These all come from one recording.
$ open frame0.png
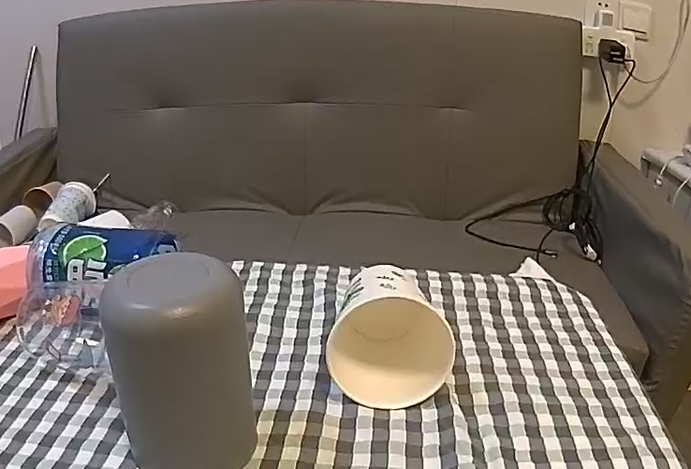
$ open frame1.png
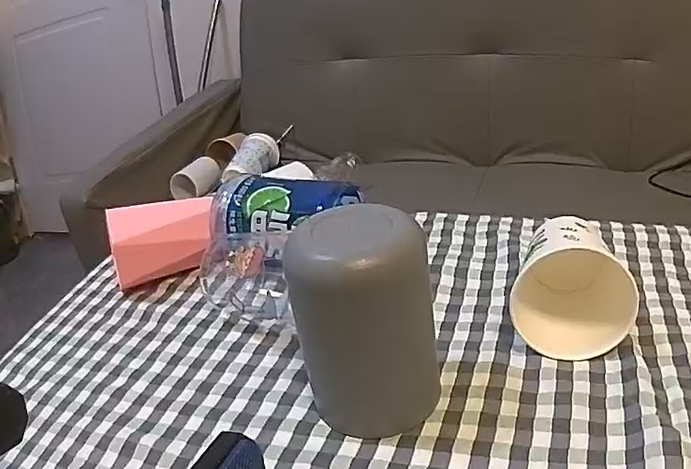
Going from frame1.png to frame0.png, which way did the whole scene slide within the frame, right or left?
Left.
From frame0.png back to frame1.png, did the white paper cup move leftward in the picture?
No.
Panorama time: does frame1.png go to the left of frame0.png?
Yes.
